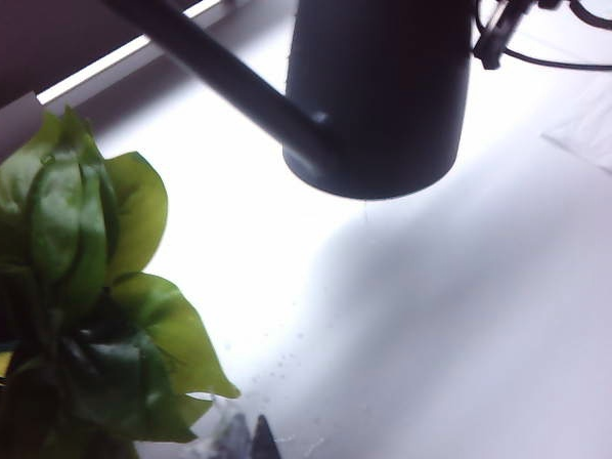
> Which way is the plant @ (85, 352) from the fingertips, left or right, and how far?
8 cm to the left
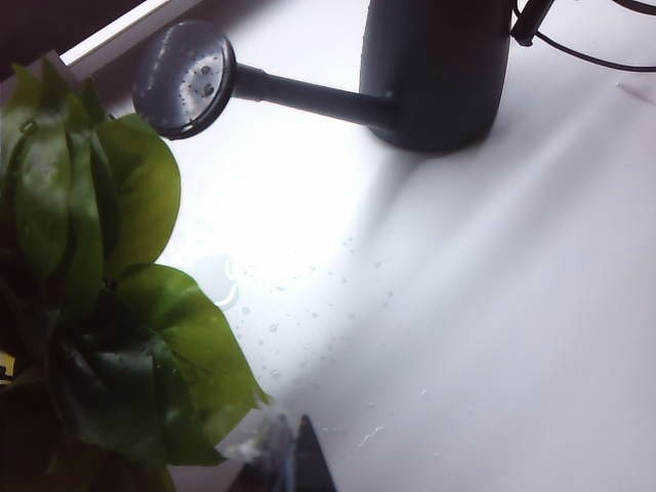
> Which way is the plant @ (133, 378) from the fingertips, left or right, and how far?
6 cm to the left
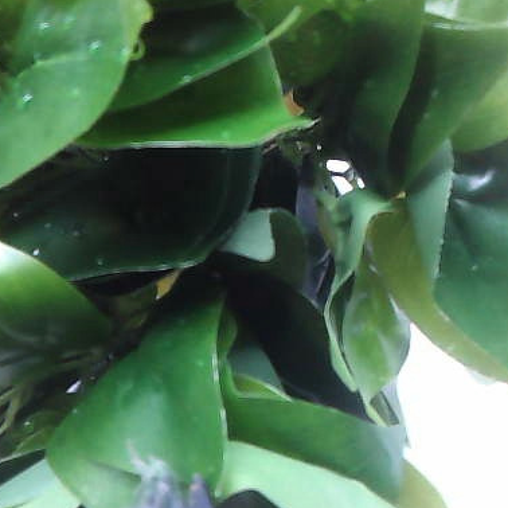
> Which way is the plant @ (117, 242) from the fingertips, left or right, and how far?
2 cm to the left
